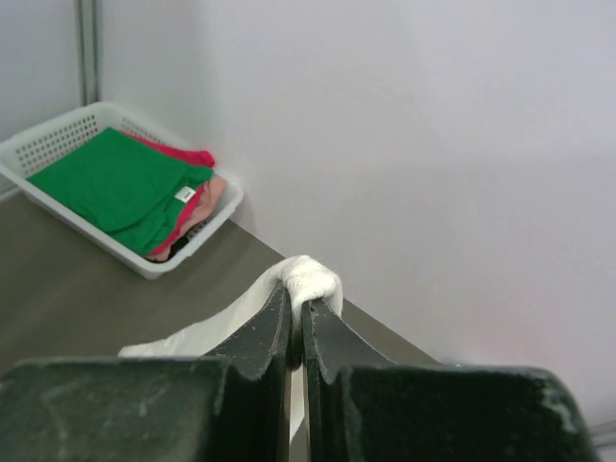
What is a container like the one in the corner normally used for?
Holding or carrying laundry
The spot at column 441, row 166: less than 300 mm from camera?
no
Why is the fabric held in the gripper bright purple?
It's not purple; it's white or cream.
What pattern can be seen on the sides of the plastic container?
Its sides have rows of small holes.
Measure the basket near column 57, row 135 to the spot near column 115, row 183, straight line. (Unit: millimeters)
My estimate is 138 mm.
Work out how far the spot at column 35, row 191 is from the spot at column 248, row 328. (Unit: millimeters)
Estimated: 632 mm.
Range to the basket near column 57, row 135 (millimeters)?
I'd estimate 671 mm.
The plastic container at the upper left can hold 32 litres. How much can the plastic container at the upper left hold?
32 litres
